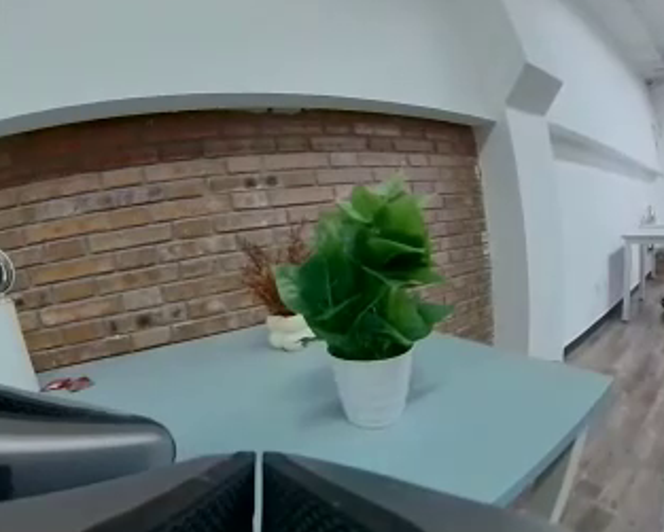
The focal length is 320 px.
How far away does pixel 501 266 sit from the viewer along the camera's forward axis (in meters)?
1.473

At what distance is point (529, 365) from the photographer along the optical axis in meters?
0.476

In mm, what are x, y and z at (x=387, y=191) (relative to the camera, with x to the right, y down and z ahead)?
(59, -78, 345)

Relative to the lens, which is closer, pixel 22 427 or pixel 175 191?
pixel 22 427

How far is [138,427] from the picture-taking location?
0.266 feet

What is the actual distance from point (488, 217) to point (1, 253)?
69.83 inches

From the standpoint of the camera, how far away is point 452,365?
516 millimetres

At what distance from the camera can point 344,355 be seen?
1.201 ft

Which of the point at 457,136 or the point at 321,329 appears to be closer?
the point at 321,329

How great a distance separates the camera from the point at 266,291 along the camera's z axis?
2.120 ft

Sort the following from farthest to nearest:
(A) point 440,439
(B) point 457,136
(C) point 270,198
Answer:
1. (B) point 457,136
2. (C) point 270,198
3. (A) point 440,439

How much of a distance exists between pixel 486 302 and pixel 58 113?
5.796ft

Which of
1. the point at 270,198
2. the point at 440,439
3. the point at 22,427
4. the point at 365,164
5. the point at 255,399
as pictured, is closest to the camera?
the point at 22,427

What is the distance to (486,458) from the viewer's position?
0.288 metres

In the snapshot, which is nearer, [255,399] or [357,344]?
[357,344]

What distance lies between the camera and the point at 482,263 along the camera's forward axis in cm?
149.3

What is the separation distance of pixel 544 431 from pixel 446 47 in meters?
1.424

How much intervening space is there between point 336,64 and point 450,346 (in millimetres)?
865

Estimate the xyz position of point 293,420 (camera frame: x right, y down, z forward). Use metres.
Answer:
(-0.045, 0.205, 0.393)

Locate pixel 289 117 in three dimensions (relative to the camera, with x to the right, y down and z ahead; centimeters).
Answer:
(-12.2, -48.1, 99.3)

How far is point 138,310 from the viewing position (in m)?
0.754

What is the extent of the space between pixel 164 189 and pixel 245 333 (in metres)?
0.464

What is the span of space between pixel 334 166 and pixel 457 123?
721 millimetres
